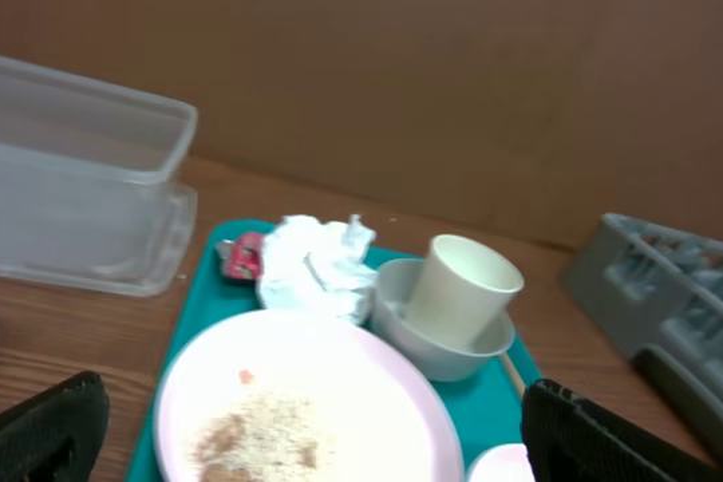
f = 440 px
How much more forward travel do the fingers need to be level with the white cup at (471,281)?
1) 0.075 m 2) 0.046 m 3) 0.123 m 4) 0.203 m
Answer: 4
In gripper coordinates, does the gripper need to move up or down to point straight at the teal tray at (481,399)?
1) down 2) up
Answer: 1
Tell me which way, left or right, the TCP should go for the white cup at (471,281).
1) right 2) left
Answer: 1
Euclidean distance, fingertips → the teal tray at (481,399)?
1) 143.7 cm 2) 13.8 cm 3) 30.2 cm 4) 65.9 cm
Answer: 3
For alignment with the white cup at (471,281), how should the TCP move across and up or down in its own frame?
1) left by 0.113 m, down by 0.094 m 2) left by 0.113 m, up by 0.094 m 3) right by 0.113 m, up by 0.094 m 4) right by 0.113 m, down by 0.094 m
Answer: 4
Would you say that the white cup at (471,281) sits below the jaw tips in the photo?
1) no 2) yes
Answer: 1
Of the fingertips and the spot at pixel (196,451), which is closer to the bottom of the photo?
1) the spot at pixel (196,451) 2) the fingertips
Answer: 1
